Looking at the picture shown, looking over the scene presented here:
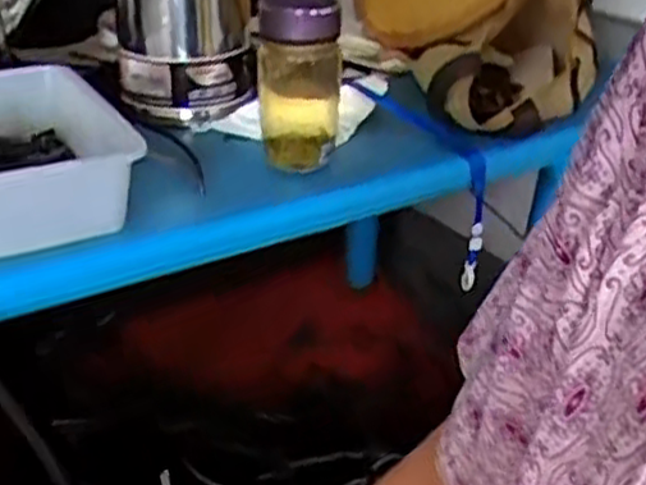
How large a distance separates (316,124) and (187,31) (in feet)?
0.56

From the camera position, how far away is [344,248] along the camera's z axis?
153.2 cm

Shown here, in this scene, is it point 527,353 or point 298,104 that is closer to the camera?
point 527,353

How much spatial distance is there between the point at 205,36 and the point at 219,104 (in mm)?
78

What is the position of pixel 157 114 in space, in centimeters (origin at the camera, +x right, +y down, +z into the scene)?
(-18.5, -14.3, 97.9)

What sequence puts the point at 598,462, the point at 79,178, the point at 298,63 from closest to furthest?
the point at 598,462 < the point at 79,178 < the point at 298,63

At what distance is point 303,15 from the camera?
80.2cm

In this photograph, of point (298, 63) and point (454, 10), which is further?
point (454, 10)

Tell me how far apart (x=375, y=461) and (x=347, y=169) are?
387 millimetres

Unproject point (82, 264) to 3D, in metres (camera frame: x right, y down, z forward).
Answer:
(-0.185, 0.017, 0.673)

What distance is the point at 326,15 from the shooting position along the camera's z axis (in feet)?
2.66

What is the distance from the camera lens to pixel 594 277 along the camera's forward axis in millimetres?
285

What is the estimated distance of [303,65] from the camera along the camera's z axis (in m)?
0.82

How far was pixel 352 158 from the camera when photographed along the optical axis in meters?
0.89

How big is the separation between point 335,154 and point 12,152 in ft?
1.03

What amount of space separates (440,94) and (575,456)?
68.3 centimetres

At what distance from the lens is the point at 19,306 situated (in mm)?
674

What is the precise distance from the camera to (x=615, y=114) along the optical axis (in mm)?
281

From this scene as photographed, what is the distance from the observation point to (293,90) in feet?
2.71

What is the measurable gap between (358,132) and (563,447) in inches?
27.40

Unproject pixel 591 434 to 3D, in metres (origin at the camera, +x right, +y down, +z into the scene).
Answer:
(0.083, 0.059, 0.275)

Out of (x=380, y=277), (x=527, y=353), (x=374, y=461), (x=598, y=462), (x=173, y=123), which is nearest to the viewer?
(x=598, y=462)

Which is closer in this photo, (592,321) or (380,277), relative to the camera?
(592,321)
